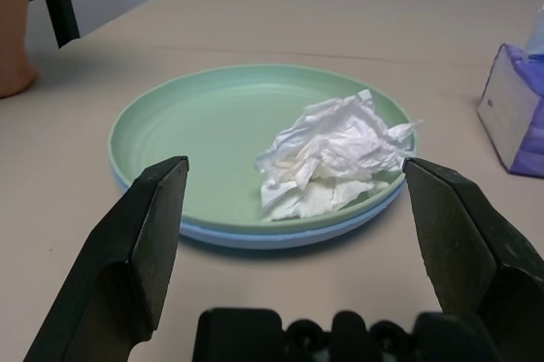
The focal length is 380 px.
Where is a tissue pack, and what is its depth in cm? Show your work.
Location: (525, 109)
Endpoints: (524, 51), (524, 174)
Apparent span = 174 - 51 = 123 px
Actual span ≈ 8.0 cm
Depth = focal length × actual span / apparent span = 380 × 8.0 / 123 = 24.7 cm
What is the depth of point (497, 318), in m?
0.076
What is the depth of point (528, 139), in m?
0.232
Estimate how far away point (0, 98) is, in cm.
35.7
